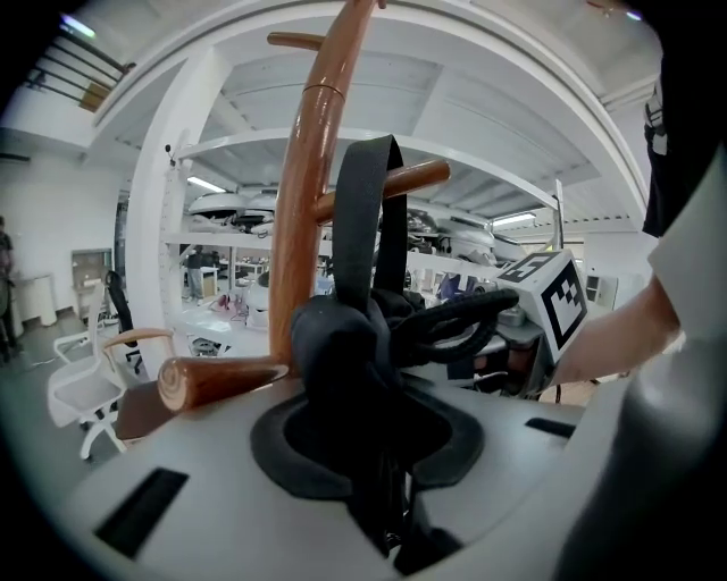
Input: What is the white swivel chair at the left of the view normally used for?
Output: It is normally used for sitting on, typically at a desk or workstation.
Input: What's the depth to the short brown wooden peg near [418, 177]?
Output: 0.093 m.
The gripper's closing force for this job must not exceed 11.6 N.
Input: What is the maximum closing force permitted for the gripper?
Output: 11.6 N.
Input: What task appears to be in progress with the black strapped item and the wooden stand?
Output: Hanging it on, or removing it from, the stand.
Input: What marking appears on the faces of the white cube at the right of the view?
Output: The faces bear black-and-white square patterns resembling fiducial markers.
